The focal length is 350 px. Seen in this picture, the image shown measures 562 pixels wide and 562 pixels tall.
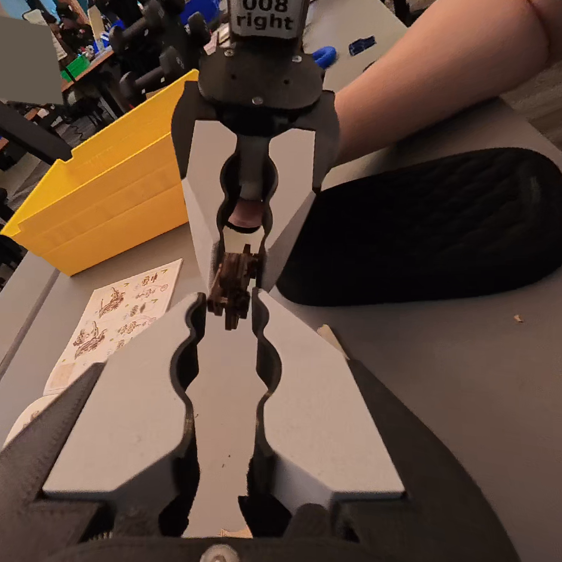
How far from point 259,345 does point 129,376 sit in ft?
0.127

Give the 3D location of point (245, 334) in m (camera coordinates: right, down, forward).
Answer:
(-0.030, 0.044, 0.273)

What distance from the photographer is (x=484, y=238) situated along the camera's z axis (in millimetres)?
227

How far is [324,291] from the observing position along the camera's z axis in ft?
0.839

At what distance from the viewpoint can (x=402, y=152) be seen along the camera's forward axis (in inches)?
14.14

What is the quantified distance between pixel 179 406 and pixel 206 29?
1.253 m

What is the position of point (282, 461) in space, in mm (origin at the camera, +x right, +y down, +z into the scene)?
(0, 36, 66)

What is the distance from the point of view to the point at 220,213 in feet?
0.580

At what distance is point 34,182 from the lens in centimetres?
464.2

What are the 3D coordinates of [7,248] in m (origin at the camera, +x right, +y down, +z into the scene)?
(-1.461, -0.173, 1.685)

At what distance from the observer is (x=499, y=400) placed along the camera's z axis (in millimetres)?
180

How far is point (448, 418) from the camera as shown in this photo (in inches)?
7.13

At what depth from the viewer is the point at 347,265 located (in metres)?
0.255

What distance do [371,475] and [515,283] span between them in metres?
0.190

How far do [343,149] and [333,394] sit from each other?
0.293 meters

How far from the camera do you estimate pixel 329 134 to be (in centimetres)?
21.2

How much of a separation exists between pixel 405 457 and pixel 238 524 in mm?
152
